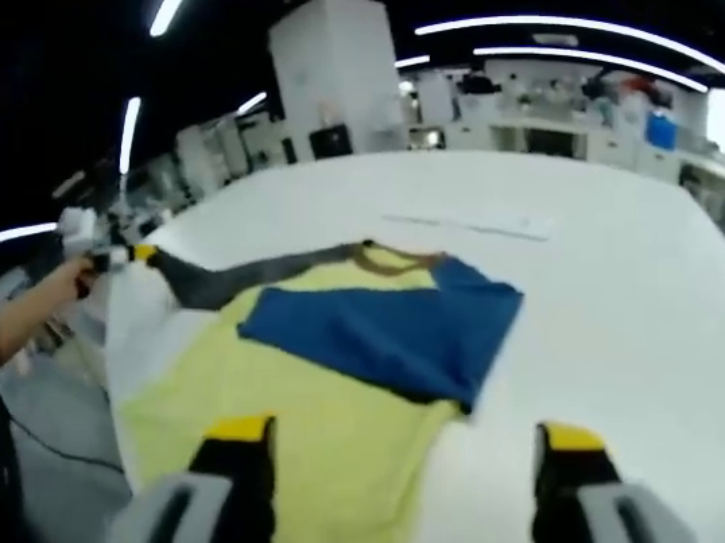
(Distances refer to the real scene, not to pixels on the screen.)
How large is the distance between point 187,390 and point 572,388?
38.5 cm

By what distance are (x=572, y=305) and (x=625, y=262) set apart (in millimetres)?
143

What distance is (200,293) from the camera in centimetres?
45.5

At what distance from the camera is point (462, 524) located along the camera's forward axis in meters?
0.11

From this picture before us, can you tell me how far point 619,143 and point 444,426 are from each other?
2.31 metres

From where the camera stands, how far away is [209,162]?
16.054ft

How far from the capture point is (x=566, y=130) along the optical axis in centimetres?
158.3

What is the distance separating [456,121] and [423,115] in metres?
0.31

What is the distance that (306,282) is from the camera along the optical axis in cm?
38.3

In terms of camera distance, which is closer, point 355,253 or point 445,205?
point 355,253

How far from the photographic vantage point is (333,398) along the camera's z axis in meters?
0.22

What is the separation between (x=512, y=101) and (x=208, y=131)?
5.76m

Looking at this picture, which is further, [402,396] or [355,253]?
[355,253]

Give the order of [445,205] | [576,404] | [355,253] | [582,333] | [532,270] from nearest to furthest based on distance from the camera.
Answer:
[576,404], [582,333], [532,270], [355,253], [445,205]

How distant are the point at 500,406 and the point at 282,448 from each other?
0.568ft

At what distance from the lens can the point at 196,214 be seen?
1.22m

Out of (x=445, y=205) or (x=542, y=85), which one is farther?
(x=542, y=85)

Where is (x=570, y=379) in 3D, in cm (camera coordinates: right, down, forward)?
(16.4, 8.5, 16.9)

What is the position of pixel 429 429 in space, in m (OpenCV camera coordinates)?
(0.043, 0.108, 0.169)

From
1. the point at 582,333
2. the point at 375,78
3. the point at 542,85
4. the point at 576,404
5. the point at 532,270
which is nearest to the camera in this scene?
the point at 576,404

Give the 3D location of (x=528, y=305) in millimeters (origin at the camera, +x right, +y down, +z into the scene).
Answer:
(168, 33, 251)

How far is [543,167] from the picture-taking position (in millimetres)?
631

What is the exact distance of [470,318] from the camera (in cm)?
25.1
